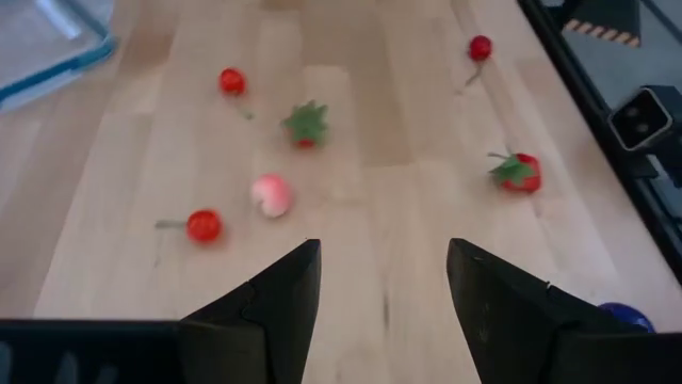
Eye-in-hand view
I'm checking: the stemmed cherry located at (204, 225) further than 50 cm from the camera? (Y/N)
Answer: N
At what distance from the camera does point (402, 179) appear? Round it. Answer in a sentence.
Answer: The distance between the lens and point (402, 179) is 30 cm.
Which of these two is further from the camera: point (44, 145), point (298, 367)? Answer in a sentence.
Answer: As for point (44, 145) and point (298, 367), the farther away is point (44, 145).
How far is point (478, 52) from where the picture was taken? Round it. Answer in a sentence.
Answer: In camera coordinates, point (478, 52) has a depth of 37 cm.
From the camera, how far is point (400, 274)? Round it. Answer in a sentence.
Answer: In camera coordinates, point (400, 274) has a depth of 26 cm.
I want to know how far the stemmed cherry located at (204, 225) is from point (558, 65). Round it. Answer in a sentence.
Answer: The stemmed cherry located at (204, 225) and point (558, 65) are 41 cm apart.
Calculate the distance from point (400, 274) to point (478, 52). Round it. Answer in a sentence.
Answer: distance from point (400, 274) to point (478, 52) is roughly 27 cm
